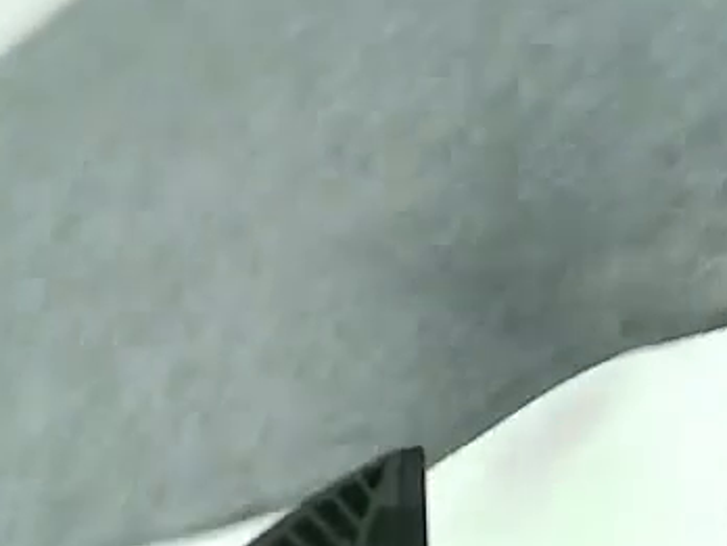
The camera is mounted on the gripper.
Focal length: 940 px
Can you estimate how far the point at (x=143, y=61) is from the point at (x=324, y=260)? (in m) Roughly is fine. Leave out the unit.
0.12
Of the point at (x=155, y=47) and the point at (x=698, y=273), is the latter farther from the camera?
No.
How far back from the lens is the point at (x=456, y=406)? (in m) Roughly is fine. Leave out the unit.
0.31
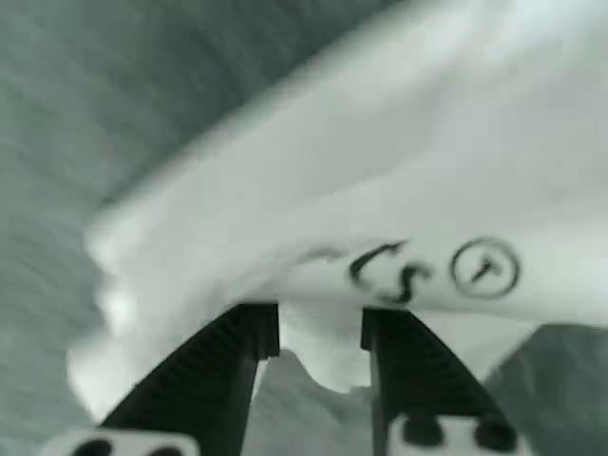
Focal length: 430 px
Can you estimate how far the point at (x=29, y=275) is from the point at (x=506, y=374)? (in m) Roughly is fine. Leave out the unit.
0.18
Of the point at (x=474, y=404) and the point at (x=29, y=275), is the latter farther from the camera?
Yes.
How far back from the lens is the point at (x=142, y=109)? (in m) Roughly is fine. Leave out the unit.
0.14
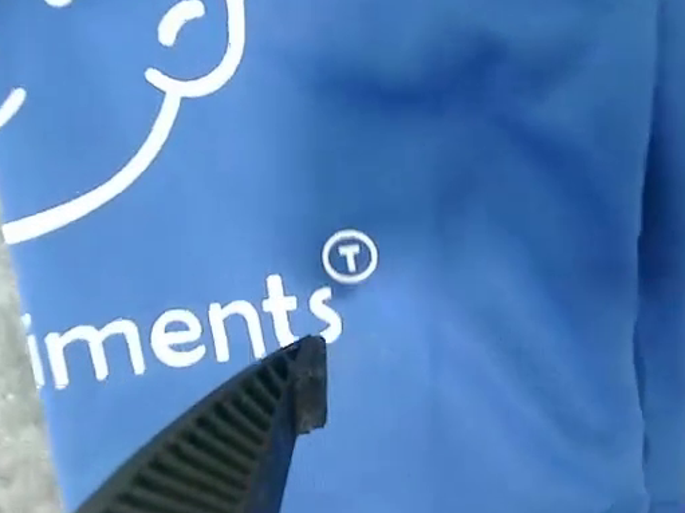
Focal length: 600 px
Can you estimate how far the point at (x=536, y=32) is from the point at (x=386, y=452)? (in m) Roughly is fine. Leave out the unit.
0.10
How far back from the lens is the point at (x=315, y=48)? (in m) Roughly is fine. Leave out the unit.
0.13
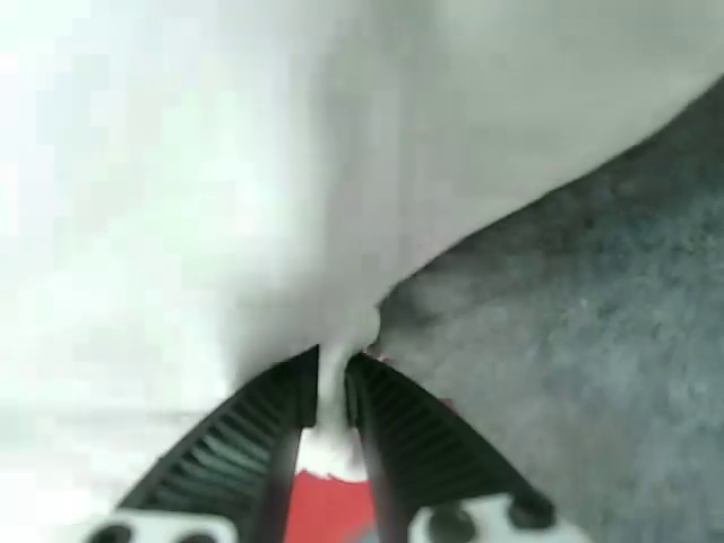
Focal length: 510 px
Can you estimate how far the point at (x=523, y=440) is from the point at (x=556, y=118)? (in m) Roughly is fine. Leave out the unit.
0.10
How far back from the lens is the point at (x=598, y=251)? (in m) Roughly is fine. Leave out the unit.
0.14
